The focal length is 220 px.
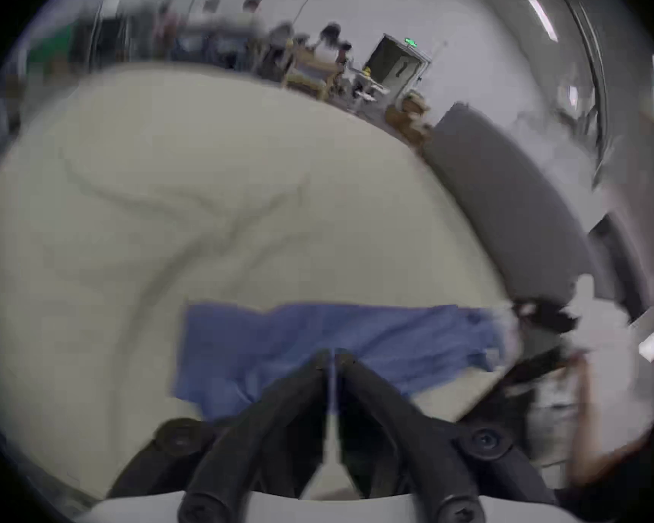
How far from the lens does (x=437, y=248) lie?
629 millimetres

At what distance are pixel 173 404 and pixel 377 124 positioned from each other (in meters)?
5.197

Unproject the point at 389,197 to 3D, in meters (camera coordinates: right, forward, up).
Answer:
(0.198, 0.645, 0.201)

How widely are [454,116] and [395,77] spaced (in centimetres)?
598.5

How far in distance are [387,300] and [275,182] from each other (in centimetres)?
32.3

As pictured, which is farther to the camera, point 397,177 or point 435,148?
point 435,148

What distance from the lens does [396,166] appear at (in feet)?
2.914

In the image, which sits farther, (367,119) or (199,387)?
(367,119)

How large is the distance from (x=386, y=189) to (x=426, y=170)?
0.706 m

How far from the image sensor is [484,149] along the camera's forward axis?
2.813ft

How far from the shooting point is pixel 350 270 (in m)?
0.386

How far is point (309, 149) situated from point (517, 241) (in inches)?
37.20

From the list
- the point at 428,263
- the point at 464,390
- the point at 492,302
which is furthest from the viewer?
the point at 492,302

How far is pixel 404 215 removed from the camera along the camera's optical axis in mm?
624

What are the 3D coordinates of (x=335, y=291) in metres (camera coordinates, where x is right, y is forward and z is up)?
(0.013, 0.342, -0.048)

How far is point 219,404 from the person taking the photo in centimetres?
17.6

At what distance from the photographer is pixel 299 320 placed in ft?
0.914

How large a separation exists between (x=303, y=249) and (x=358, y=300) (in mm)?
124

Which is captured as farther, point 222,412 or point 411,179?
point 411,179

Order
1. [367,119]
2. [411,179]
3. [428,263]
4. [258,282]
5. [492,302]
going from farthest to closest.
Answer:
[367,119] → [411,179] → [492,302] → [428,263] → [258,282]

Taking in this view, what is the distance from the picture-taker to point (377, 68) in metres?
4.462

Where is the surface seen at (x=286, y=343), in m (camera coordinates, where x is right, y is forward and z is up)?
(-0.050, 0.255, -0.102)

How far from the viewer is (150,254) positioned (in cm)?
21.8
